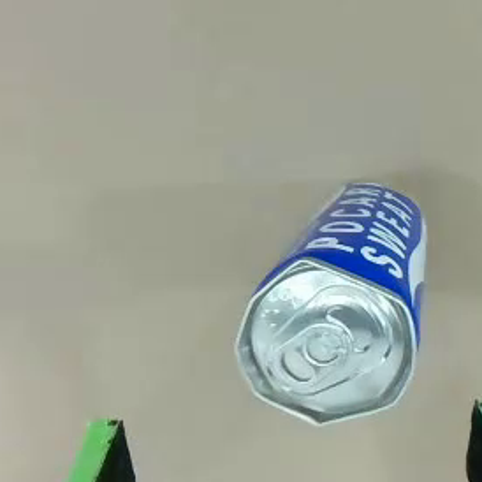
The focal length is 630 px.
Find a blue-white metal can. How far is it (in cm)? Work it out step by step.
Position in the image: (328, 343)
Edge pixels: (275, 267), (418, 339)
Apparent size = √((418 − 275)² + (339 − 267)²) = 160 px
Real size ≈ 4.5 cm
Distance from the camera = focal length × real size ÷ apparent size = 630 × 4.5 ÷ 160 = 17.7 cm
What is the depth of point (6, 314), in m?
0.369
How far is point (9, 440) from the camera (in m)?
0.392
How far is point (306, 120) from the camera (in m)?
0.297
